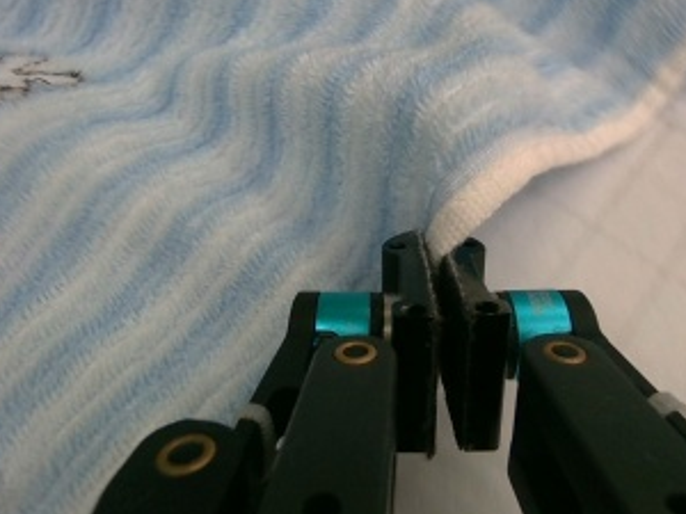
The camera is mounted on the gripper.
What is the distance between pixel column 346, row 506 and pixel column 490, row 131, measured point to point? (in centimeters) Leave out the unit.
9.1
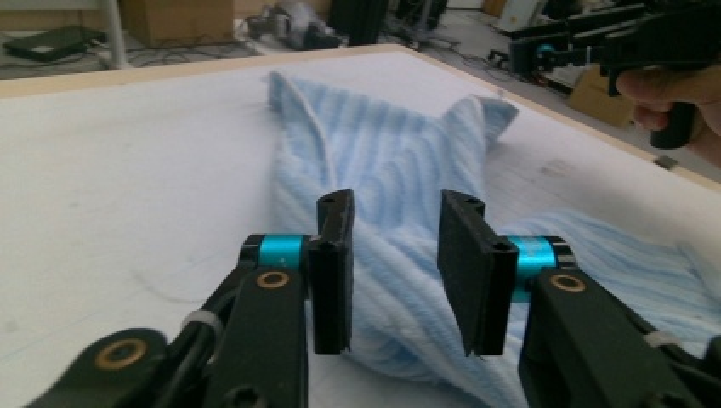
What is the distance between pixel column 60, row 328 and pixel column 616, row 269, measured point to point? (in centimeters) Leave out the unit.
29.5
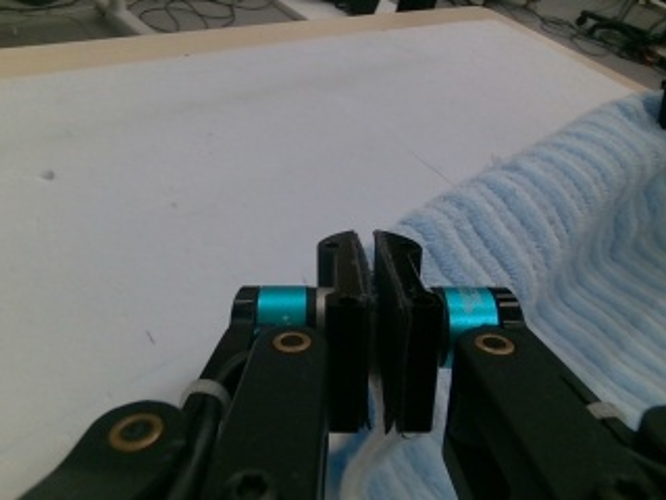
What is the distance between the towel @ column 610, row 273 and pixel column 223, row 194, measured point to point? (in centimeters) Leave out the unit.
19.8
